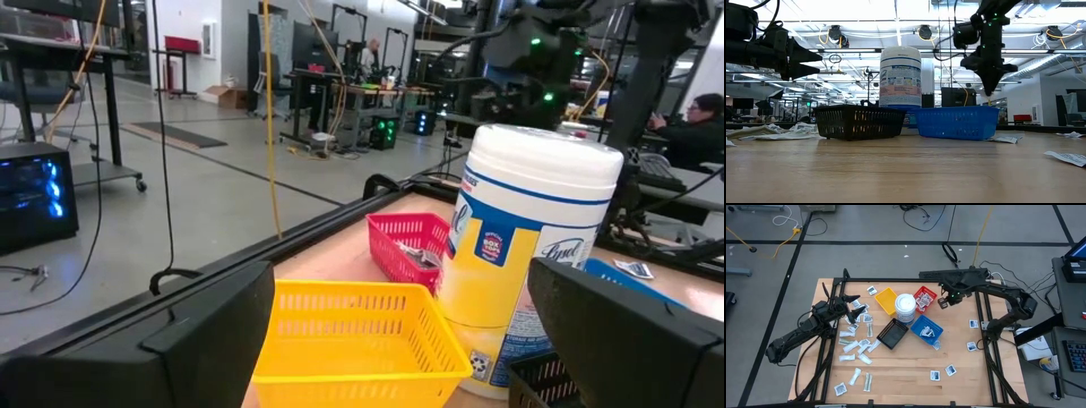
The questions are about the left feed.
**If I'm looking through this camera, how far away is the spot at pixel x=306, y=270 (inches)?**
Estimated at 17.7 in.

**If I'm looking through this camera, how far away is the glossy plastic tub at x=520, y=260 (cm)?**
Approximately 27.6 cm.

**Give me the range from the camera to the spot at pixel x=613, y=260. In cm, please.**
Around 62.4 cm.

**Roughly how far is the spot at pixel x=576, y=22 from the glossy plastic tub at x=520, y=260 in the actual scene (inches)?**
approx 13.1 in

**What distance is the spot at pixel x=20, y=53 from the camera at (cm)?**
178.0 cm, roughly.

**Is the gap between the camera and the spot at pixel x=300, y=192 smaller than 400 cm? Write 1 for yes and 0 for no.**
1

